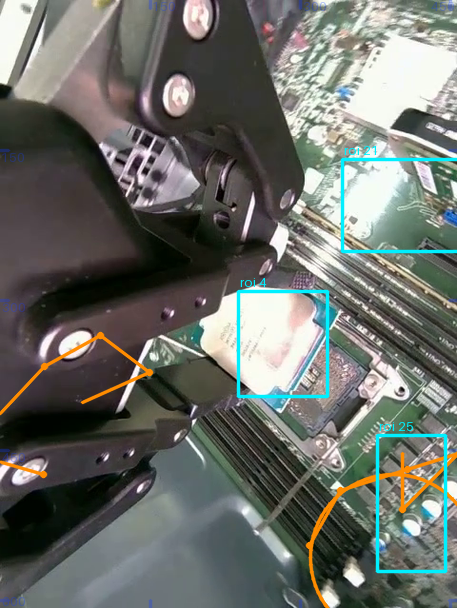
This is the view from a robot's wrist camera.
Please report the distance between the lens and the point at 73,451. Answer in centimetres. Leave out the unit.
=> 7.5
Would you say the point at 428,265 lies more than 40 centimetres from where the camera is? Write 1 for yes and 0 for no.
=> 0
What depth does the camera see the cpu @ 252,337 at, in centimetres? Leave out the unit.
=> 14.4
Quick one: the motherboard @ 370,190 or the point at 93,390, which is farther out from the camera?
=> motherboard @ 370,190
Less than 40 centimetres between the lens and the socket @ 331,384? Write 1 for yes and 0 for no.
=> 1
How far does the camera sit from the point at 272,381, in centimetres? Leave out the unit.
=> 14.1
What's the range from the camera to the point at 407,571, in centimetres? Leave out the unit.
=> 19.1
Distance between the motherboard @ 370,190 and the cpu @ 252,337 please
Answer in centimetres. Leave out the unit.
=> 12.5
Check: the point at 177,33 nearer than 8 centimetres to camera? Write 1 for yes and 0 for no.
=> 1
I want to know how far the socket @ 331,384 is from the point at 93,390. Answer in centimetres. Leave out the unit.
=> 16.2
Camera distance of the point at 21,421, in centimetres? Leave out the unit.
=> 6.9
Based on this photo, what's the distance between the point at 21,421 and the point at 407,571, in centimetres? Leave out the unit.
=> 21.2
